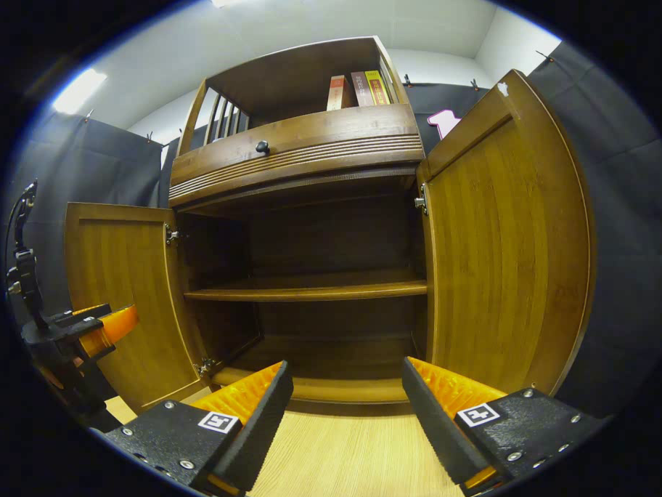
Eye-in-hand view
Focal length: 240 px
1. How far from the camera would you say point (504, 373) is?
Around 12.2 cm
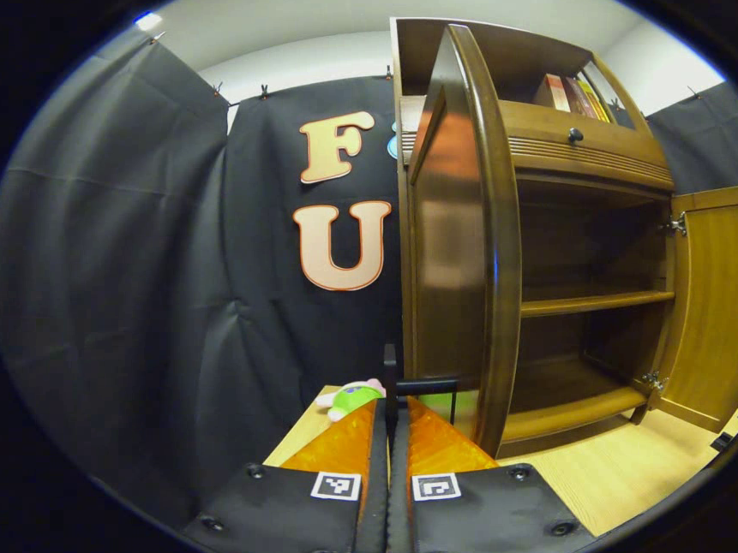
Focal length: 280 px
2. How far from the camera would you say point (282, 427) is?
Around 87.7 cm
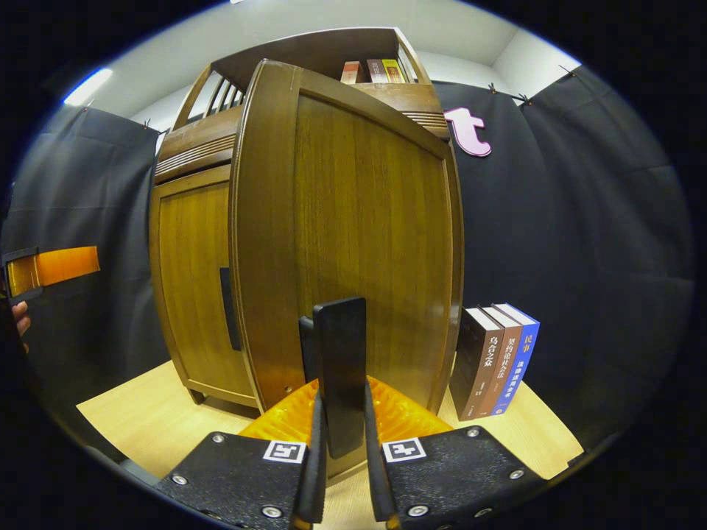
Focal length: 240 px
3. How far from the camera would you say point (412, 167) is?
Around 25.5 cm
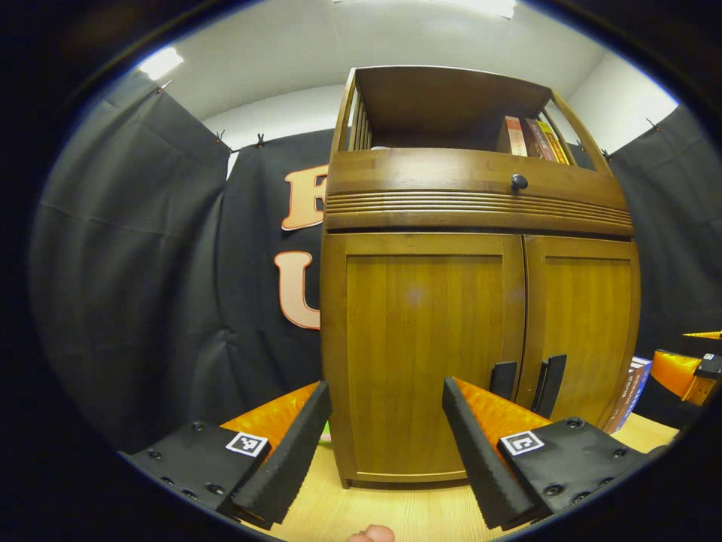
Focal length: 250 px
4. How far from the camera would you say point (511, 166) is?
Around 29.4 cm
